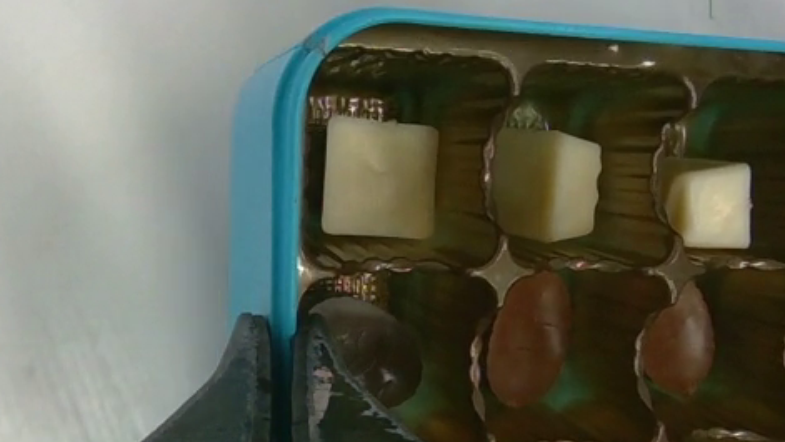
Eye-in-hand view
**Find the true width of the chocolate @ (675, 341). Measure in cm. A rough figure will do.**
2 cm.

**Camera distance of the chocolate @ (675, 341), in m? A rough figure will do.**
0.18 m.

